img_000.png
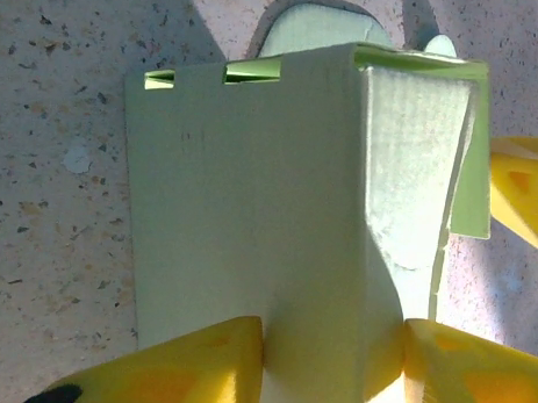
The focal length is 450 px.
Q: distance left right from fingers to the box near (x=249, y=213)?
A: Left by 1.7 cm
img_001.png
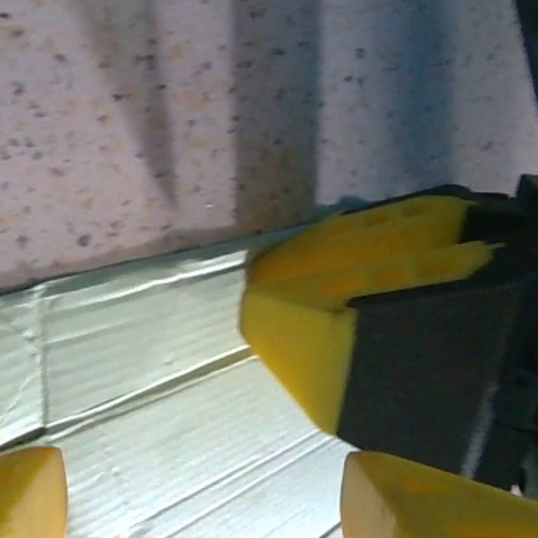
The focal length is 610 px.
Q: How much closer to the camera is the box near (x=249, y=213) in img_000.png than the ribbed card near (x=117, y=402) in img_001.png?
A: 7.0 cm
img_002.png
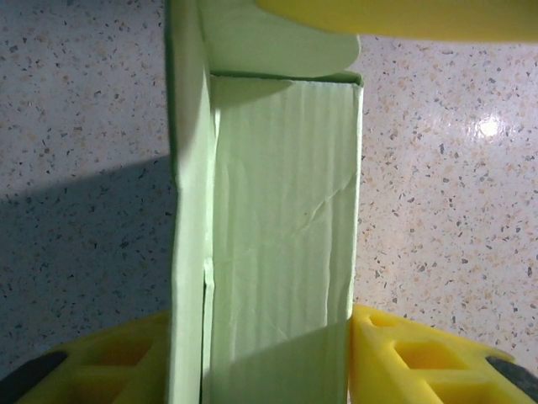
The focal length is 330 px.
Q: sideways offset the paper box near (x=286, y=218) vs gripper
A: Right by 0.3 cm
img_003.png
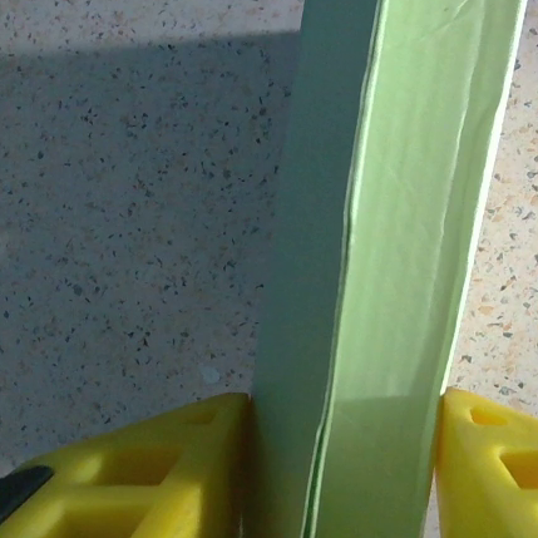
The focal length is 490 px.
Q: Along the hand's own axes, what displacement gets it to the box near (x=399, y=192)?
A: Right by 1.0 cm; up by 4.3 cm; forward by 0.9 cm
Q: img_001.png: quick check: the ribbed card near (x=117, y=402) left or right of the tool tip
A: Left
